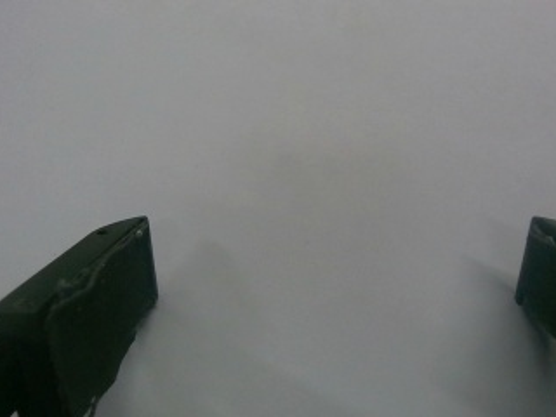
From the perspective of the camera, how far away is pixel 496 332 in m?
0.102

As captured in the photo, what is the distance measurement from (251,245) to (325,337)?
36mm

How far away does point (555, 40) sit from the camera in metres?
0.162

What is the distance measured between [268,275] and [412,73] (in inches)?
4.08

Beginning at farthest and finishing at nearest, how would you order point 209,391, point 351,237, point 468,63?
1. point 468,63
2. point 351,237
3. point 209,391

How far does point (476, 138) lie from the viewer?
0.449 ft

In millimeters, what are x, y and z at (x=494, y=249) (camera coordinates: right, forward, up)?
(68, 114, -13)

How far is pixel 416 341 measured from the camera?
10.2 cm

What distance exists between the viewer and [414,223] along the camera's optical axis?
0.121 meters

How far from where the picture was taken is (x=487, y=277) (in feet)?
0.361

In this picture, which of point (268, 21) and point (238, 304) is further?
point (268, 21)

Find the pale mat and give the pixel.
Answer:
(317,174)

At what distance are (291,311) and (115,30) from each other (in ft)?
0.522

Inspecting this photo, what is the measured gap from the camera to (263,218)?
0.125 m

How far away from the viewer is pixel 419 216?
12.2 centimetres

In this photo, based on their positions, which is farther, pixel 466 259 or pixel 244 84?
pixel 244 84

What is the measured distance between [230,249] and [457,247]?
71 millimetres

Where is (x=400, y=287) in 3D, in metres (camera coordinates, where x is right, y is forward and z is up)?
(0.036, 0.110, -0.023)
